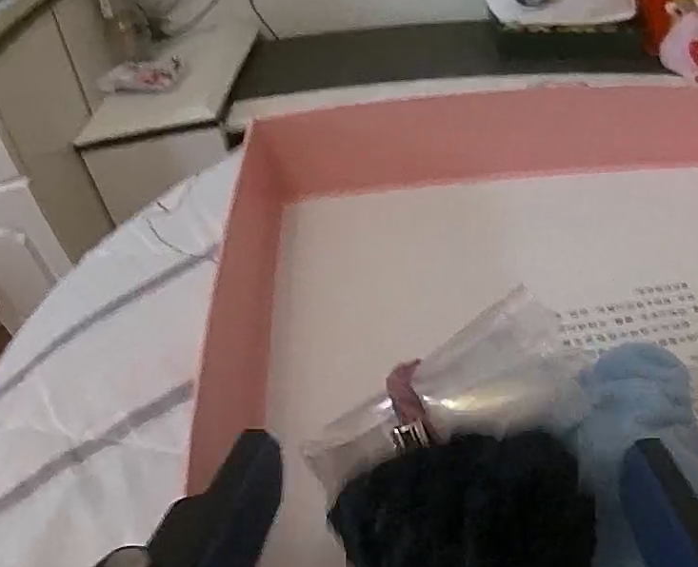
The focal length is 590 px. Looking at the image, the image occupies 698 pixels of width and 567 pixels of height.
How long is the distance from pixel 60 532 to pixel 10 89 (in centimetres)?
87.8

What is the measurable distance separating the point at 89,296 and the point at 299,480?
0.19 metres

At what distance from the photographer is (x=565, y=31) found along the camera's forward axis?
40.09 inches

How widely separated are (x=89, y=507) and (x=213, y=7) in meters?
1.19

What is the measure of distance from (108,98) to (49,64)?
0.621 ft

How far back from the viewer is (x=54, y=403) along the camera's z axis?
28.5 centimetres

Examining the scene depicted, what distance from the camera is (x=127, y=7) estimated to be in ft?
3.71

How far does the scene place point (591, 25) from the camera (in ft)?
3.26

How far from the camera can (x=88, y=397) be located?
286mm

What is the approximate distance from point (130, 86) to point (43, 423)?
3.308ft

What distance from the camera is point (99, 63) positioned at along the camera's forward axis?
1120 millimetres

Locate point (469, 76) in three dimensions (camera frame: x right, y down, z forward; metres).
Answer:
(0.215, -0.385, 1.056)

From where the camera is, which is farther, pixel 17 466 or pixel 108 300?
pixel 108 300

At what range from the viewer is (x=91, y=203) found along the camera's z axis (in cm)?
113.3

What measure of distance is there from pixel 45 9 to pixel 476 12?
2.859 feet

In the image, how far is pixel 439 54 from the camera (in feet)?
3.68

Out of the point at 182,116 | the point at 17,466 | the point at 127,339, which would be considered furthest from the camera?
the point at 182,116

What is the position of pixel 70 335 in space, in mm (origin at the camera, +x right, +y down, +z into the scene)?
(-158, 28, 313)

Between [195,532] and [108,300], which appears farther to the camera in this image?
[108,300]

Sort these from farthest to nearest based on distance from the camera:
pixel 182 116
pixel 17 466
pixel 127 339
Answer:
pixel 182 116 → pixel 127 339 → pixel 17 466

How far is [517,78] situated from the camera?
1029mm

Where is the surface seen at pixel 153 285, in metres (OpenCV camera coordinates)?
(-0.111, 0.001, 0.330)
